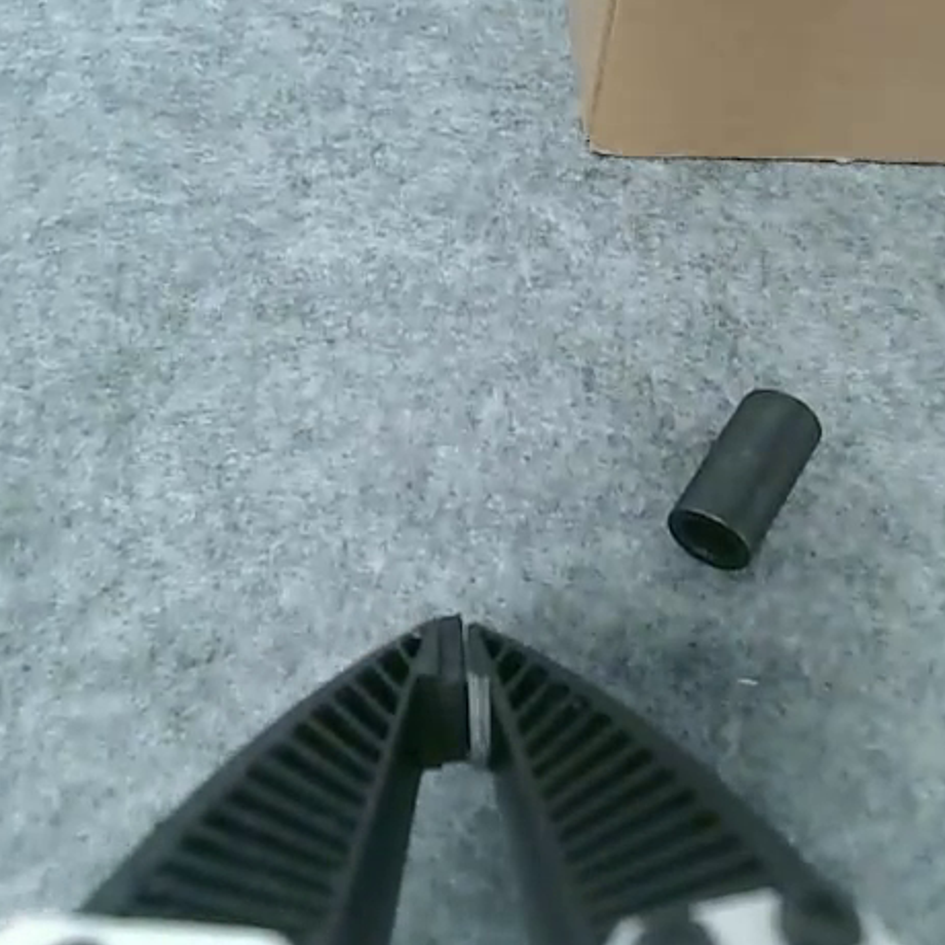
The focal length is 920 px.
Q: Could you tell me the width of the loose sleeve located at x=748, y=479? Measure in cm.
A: That'd be about 1.7 cm.
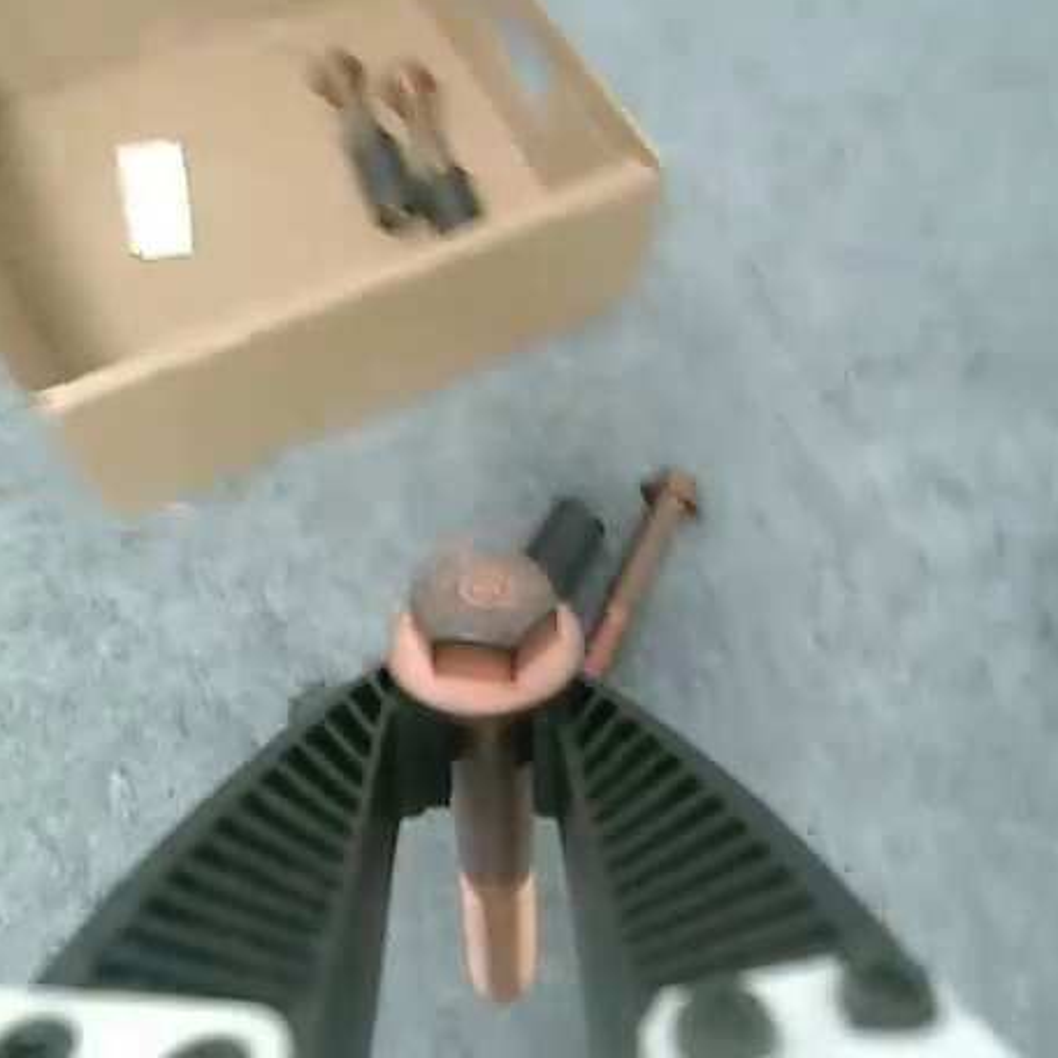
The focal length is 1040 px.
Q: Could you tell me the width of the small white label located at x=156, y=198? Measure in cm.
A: That'd be about 2.4 cm.
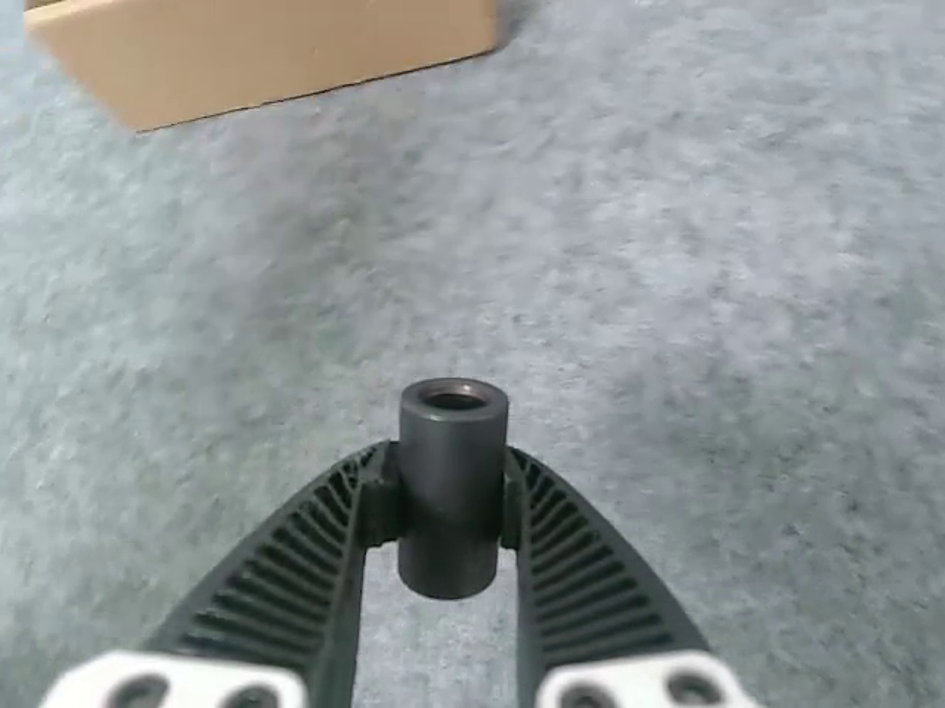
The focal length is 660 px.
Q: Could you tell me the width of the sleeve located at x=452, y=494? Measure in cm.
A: That'd be about 1.8 cm.
